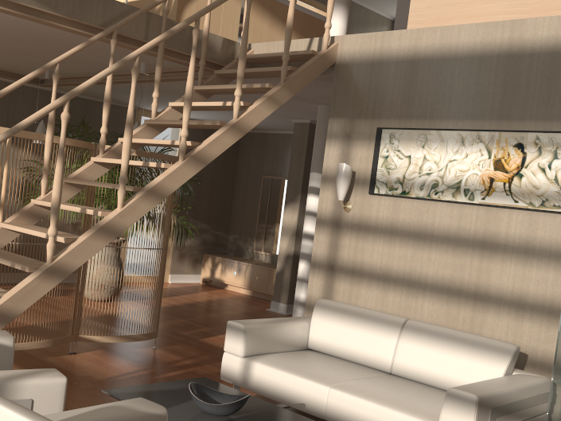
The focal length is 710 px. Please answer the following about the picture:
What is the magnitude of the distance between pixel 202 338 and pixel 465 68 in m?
3.47

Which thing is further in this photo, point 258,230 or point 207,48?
point 258,230

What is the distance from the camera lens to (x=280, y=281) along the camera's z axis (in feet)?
28.8

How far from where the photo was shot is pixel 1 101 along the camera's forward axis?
824 centimetres

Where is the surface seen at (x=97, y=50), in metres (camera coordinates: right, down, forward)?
(-1.59, -1.38, 6.15)

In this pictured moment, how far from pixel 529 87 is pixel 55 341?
12.3 ft

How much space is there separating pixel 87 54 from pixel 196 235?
4.55 metres

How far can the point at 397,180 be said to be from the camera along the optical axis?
5014 mm

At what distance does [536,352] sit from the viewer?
425 cm

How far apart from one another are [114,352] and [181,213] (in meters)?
4.78

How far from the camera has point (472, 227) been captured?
461cm

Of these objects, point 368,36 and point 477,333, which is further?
point 368,36

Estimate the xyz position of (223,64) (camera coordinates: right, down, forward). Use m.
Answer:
(-0.49, -1.25, 6.08)

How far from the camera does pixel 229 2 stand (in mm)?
7394

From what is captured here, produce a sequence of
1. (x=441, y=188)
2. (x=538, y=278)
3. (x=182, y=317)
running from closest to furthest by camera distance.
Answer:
(x=538, y=278) < (x=441, y=188) < (x=182, y=317)

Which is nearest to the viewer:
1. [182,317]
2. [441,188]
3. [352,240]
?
[441,188]

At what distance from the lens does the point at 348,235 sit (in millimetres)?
5284

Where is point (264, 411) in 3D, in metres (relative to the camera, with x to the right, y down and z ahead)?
(-0.08, 1.03, 3.57)

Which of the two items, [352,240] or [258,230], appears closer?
[352,240]

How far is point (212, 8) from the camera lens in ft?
15.0

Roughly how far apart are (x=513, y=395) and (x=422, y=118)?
2.09 metres

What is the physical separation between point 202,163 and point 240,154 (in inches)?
252

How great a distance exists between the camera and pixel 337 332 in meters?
4.67
